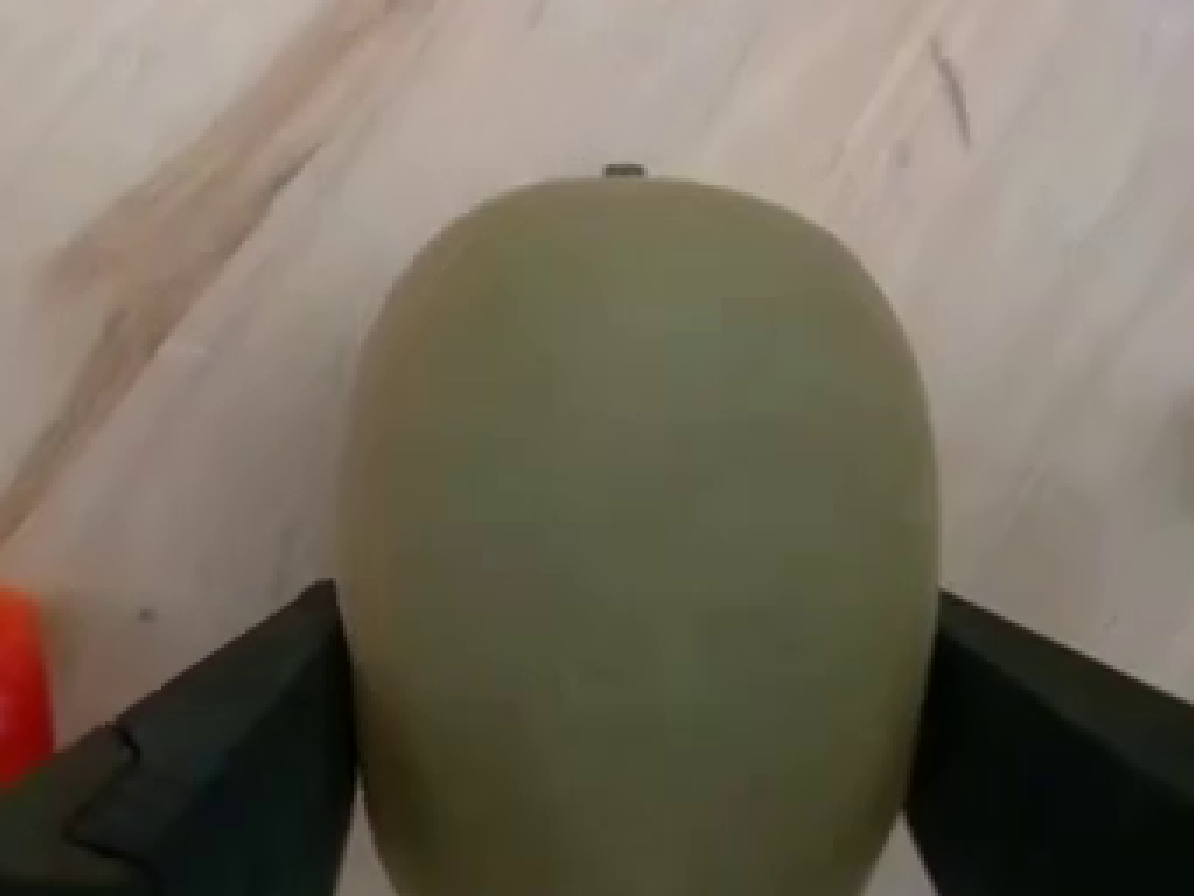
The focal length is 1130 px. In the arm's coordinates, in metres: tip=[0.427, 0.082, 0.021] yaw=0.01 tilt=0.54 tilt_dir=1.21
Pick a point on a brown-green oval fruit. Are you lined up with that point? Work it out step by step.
Brown-green oval fruit: pixel (642, 512)
Spot straight below the gripper: (611, 622)
Error right in the image ~ -0.006 m (measured in the arm's xy plane; from this camera angle, the point appears right of the landing spot)
Error up in the image ~ 0.008 m
Image right, in the arm's axes = (cos(yaw), sin(yaw)) = (cos(0.01), sin(0.01)) = (1.000, 0.010)
Image up, in the arm's axes = (-sin(yaw), cos(yaw)) = (-0.010, 1.000)
Move = error right * image right + error up * image up = -0.006 * (1.000, 0.010) + 0.008 * (-0.010, 1.000) = (-0.006, 0.008) m
Target = tip + move = (0.427, 0.082) + (-0.006, 0.008) = (0.421, 0.090) m
Distance to move = sqrt((-0.006)**2 + 0.008**2) = 0.010 m
Lined up (within 0.02 m)? 0.010 < 0.02, so yes
